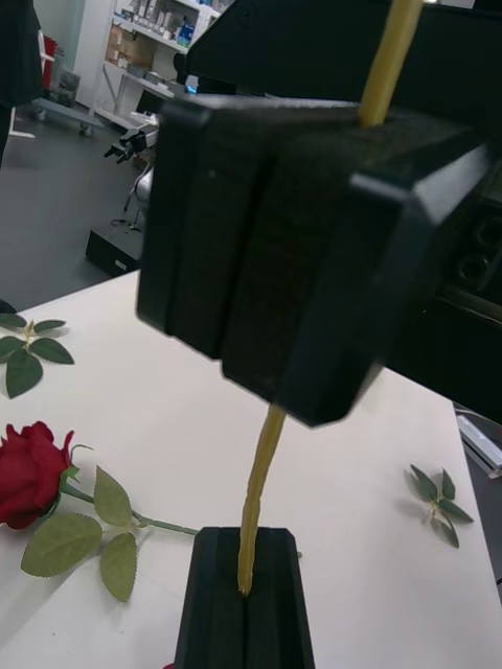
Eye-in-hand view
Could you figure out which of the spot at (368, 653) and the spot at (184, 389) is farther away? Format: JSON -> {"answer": "spot at (184, 389)"}
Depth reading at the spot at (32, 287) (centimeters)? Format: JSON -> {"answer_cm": 199.4}
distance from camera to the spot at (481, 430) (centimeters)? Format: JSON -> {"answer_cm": 266.2}
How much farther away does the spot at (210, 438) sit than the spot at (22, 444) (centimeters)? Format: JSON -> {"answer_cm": 18.4}
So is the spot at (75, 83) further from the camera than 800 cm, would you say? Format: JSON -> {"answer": false}
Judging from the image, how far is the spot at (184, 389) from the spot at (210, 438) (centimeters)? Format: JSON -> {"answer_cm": 9.2}
